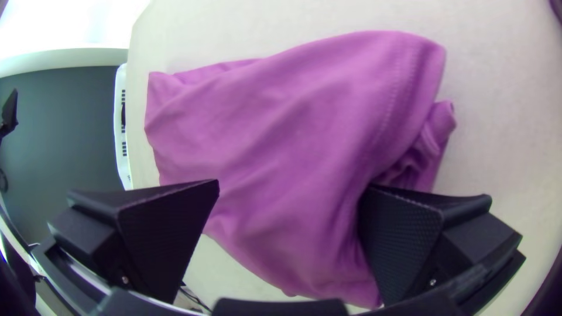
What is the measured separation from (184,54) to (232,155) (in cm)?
18.4

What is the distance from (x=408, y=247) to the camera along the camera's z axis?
0.049 m

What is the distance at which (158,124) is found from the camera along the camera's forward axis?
0.162 metres

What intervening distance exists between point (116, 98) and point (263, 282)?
103.5 centimetres

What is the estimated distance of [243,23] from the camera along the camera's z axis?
15.7cm

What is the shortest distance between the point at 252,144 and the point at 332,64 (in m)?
0.058

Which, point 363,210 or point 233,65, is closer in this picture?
point 363,210

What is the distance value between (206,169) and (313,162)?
3.20 inches

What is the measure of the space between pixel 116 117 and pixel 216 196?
1041 millimetres

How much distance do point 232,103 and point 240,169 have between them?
0.128 ft

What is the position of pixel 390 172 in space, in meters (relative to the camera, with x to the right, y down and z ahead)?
(0.052, 0.018, 0.085)

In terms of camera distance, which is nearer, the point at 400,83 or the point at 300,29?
the point at 400,83

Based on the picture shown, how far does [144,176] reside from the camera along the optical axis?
41.1 cm

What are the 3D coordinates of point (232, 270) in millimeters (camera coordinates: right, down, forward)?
(-67, 186, 222)

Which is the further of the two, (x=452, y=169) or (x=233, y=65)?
(x=233, y=65)

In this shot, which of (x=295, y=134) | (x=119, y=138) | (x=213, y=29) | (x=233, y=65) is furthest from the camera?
(x=119, y=138)

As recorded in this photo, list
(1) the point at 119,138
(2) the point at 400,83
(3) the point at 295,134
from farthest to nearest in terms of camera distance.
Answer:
(1) the point at 119,138 > (3) the point at 295,134 > (2) the point at 400,83

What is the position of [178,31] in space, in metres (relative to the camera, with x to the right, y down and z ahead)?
(-0.147, -0.146, 0.232)

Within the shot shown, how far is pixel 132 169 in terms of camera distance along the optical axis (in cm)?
52.3

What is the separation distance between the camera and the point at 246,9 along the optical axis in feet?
0.501

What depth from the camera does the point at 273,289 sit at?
0.584 feet

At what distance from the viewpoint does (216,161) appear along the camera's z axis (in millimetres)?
126

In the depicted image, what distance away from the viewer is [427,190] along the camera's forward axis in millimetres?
81
